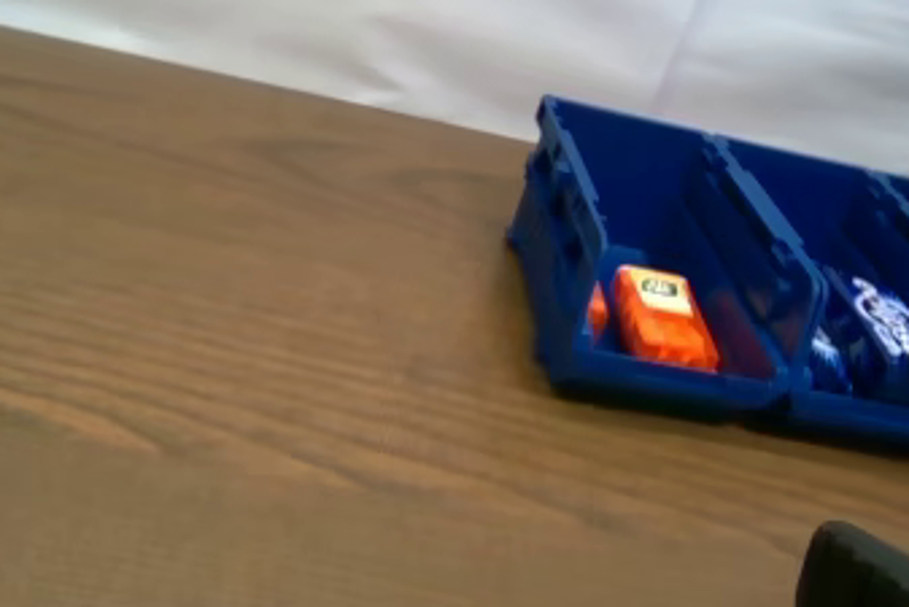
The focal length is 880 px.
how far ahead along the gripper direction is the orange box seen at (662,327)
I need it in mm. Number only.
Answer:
278
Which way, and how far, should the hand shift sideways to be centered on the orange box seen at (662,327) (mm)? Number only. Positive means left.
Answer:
-120
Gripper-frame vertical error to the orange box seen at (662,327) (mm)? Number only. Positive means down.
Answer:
135
